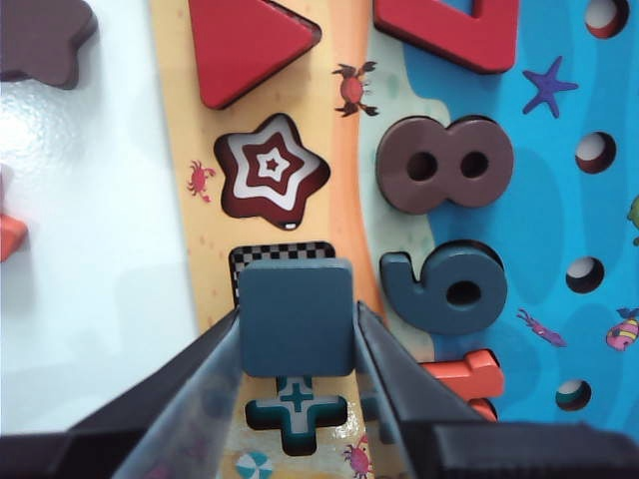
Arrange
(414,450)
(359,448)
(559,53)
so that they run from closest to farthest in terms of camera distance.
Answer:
(414,450) → (559,53) → (359,448)

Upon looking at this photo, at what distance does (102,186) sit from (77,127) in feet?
0.06

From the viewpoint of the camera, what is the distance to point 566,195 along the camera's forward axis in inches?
5.53

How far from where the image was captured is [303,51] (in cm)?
12.4

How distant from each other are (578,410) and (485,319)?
0.182 ft

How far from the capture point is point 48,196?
134 mm

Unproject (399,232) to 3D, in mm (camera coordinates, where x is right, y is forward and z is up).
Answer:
(23, 142, 2)

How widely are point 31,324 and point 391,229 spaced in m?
0.12

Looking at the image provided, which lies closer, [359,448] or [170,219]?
[170,219]

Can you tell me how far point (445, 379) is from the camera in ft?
0.49

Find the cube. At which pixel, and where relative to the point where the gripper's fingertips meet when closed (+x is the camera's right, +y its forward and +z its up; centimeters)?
[298, 317], offset (0.1, -1.1, 0.2)

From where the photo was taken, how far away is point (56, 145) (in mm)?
132

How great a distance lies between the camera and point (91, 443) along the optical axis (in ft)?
0.21

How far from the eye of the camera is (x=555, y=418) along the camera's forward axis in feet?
0.53

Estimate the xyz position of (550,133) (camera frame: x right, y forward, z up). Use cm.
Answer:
(6.7, 13.5, 3.1)

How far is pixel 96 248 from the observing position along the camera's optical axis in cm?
14.1

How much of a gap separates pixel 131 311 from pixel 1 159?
5.8 cm
